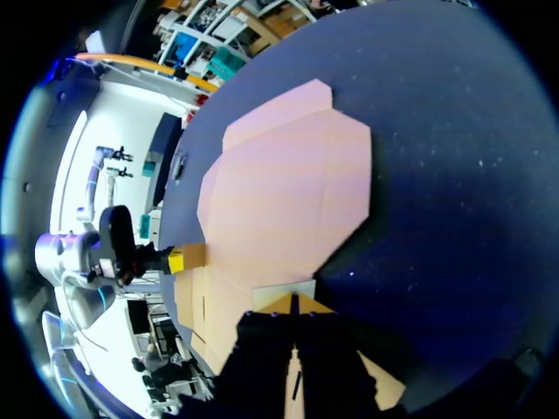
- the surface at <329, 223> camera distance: 0.124 m.
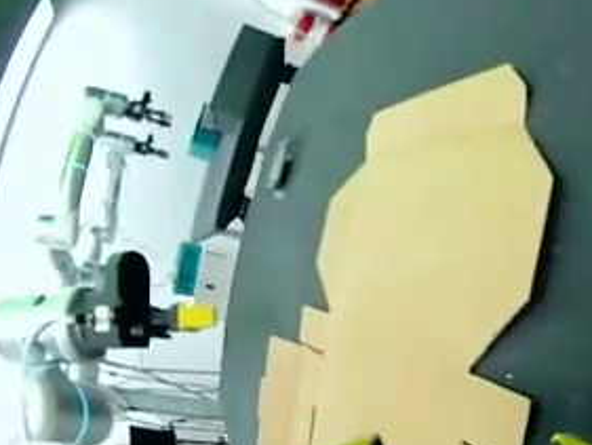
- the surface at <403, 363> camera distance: 0.263 m.
